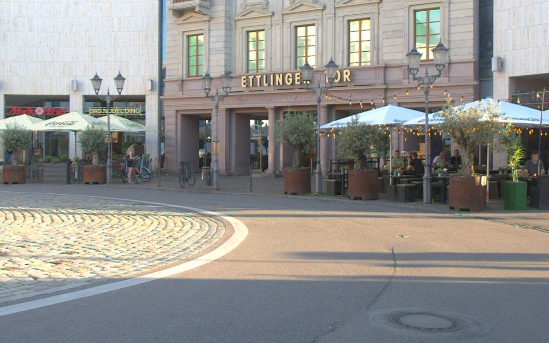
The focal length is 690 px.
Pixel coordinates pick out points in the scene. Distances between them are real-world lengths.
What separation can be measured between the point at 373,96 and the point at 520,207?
43.5 feet

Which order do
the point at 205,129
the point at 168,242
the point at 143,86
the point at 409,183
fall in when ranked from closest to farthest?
the point at 168,242 → the point at 409,183 → the point at 143,86 → the point at 205,129

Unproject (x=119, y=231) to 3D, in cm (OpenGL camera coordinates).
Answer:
(-266, -97, -1176)

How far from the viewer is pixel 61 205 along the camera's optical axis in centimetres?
1718

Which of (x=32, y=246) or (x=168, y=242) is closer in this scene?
(x=32, y=246)

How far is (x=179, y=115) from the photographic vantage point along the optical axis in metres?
37.3

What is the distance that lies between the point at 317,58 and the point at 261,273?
2587 centimetres

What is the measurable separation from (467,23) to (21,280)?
24.9 metres

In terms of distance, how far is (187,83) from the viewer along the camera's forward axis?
36765mm

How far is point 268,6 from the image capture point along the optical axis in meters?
34.6

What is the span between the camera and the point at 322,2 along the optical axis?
108ft

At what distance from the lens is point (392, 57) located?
30525 mm

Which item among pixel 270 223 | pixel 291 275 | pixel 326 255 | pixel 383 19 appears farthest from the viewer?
pixel 383 19

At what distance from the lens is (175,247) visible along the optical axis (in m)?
10.1

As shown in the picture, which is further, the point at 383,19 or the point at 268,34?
the point at 268,34

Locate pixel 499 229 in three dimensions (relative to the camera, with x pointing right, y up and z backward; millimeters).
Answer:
(4108, -1012, -12816)

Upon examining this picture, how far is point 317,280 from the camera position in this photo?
790cm

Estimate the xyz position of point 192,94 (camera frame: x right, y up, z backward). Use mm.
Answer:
(-4355, 3895, -36483)

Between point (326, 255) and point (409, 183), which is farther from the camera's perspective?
point (409, 183)

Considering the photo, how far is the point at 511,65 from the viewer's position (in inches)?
1095

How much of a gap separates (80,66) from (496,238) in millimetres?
31266

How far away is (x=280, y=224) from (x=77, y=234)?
13.1 ft

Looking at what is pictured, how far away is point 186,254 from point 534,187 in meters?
12.6
